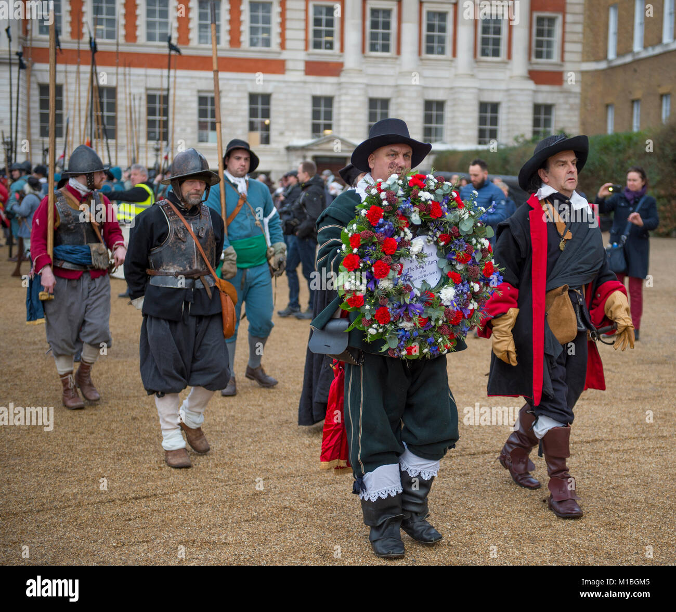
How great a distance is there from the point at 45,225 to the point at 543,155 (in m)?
3.89

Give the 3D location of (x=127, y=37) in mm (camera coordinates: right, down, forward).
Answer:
(-8901, -11366, 32625)

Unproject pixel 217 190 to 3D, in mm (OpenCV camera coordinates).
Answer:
(-1025, -985, 6566)

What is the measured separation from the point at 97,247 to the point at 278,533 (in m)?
3.30

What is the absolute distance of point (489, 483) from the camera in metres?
4.71

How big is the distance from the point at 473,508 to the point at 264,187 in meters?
3.61

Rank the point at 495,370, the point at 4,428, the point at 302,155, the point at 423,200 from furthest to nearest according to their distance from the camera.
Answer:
the point at 302,155 > the point at 4,428 > the point at 495,370 > the point at 423,200

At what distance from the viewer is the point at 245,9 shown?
3347 cm

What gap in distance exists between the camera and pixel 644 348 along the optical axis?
888 cm

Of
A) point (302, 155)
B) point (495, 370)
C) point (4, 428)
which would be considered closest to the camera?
point (495, 370)

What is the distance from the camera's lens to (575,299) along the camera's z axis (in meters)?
4.30

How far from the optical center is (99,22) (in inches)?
1282

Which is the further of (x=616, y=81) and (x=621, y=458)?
(x=616, y=81)

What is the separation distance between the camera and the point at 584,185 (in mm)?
24406

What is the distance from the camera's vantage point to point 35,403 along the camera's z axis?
643 cm

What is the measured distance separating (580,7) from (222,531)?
1453 inches

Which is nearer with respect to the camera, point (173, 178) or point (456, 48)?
point (173, 178)

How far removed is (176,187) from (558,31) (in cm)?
3475

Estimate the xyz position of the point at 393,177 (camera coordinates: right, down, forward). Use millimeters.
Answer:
(254, -590, 3535)

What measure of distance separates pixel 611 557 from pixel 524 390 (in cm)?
100

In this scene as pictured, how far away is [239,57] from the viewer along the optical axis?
109 ft

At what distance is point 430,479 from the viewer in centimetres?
379
